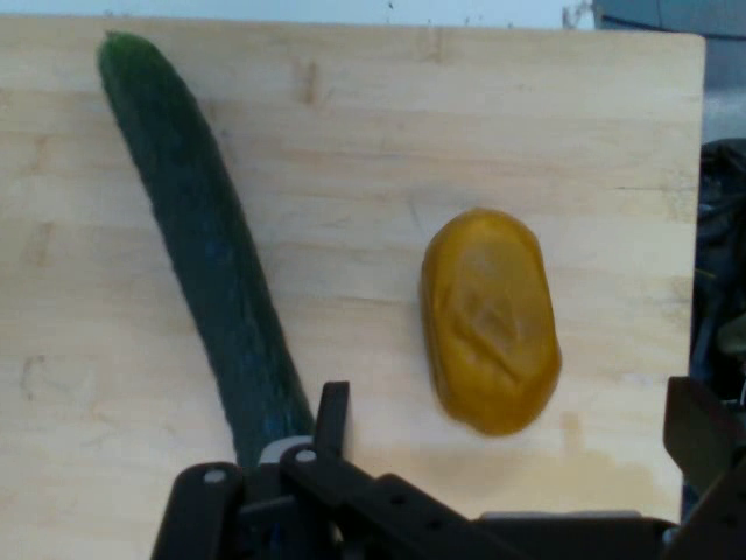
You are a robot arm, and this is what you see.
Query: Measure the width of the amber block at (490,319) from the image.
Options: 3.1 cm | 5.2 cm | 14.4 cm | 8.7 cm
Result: 5.2 cm
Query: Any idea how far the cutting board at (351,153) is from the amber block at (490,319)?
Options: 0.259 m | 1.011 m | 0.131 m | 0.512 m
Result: 0.131 m
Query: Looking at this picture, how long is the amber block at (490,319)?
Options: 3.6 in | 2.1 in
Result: 3.6 in
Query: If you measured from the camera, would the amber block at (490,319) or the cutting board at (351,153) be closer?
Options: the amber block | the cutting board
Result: the amber block
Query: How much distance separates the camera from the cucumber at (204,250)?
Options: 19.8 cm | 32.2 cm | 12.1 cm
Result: 32.2 cm
